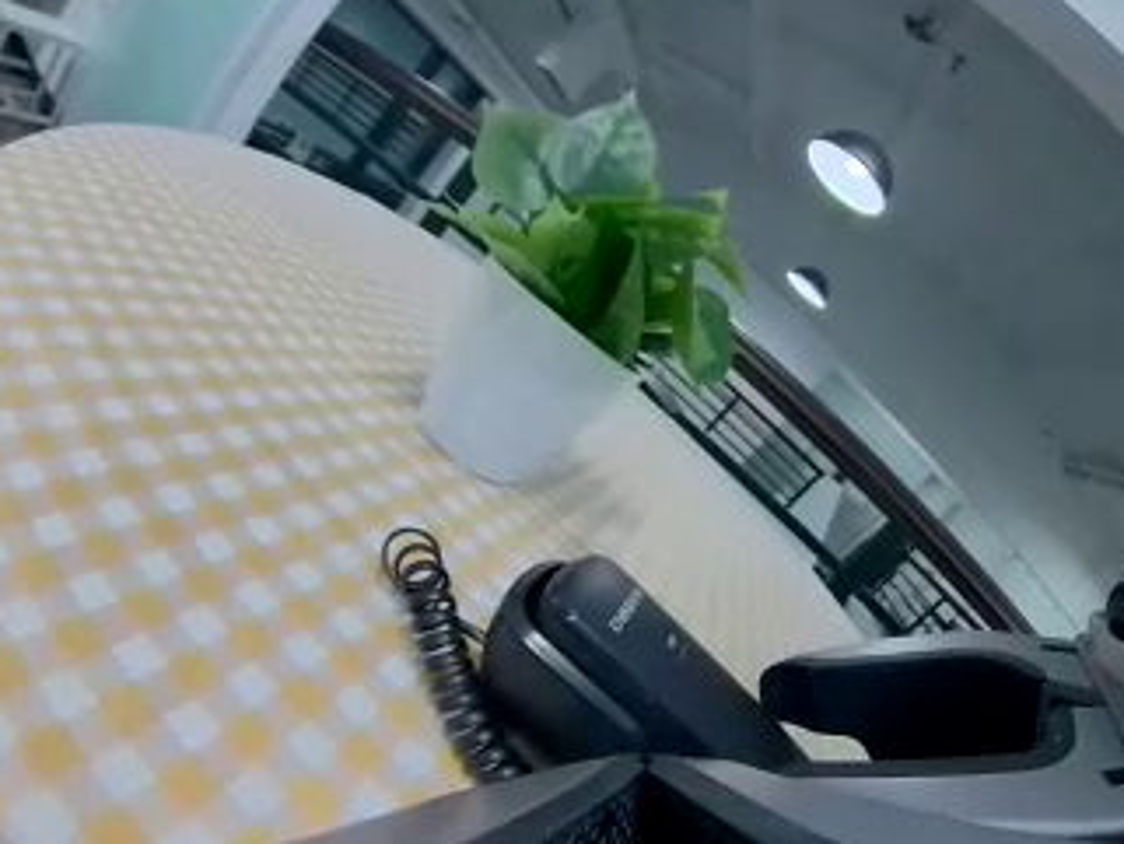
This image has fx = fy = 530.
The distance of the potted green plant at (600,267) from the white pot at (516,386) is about 7.0 cm.
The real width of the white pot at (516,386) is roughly 8.6 cm.
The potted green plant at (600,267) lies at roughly 22.6 cm from the camera.
